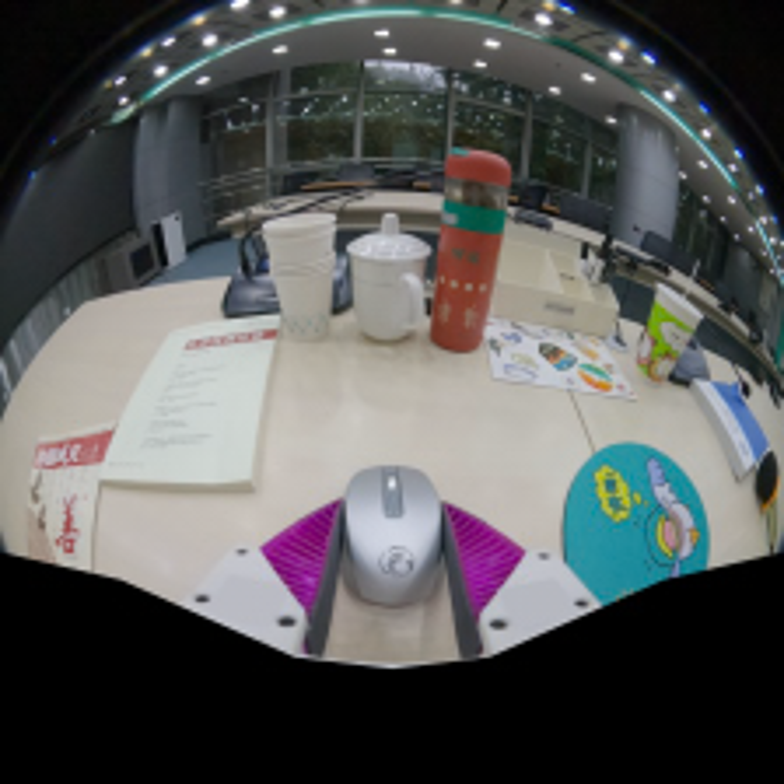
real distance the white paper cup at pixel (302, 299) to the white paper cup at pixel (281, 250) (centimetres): 6.2
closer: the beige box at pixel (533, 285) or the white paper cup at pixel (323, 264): white paper cup
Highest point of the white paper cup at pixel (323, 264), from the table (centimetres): 10.0
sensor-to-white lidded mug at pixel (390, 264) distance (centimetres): 27.6
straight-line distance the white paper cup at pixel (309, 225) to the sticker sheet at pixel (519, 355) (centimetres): 27.8
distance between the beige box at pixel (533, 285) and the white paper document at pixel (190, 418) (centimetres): 47.1
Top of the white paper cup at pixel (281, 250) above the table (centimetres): 12.6
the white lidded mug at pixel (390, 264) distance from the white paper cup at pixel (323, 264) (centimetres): 7.4
